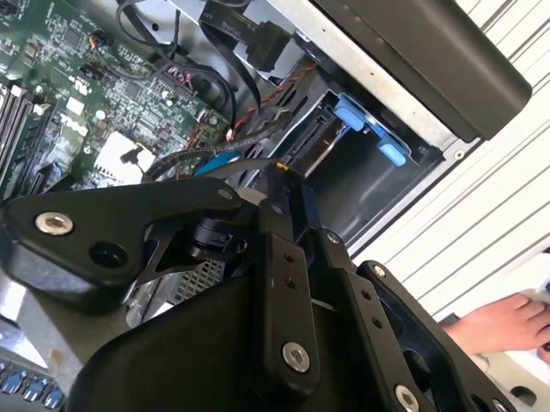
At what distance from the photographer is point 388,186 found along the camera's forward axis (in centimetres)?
20.5

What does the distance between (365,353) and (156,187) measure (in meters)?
0.068

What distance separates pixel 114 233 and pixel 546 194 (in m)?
0.427

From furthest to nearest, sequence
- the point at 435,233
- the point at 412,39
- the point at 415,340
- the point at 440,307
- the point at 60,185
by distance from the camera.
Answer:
the point at 440,307, the point at 435,233, the point at 60,185, the point at 412,39, the point at 415,340

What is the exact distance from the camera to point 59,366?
62mm

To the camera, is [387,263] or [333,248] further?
[387,263]

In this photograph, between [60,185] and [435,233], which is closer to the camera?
[60,185]

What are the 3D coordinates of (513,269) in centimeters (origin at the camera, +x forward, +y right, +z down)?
(41.4, 29.5, 8.1)

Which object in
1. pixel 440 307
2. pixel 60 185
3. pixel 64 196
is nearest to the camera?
pixel 64 196

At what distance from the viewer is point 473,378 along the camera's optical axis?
8.5 centimetres

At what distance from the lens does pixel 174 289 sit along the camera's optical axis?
0.783 feet

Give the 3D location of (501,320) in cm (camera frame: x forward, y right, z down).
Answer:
(56.3, 38.0, 19.4)

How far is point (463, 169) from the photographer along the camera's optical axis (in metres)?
0.345

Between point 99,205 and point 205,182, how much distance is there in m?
0.037

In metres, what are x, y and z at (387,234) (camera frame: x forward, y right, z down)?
(0.390, 0.130, 0.035)

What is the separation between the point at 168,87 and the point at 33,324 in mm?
267

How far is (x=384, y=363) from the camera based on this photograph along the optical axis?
0.237ft

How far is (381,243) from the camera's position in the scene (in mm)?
396

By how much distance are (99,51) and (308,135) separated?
21.1 cm

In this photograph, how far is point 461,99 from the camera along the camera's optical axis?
152 mm

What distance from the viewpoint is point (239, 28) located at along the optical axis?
0.110 meters

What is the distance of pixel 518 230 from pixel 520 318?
10.44 inches

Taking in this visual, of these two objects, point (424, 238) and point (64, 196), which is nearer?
point (64, 196)
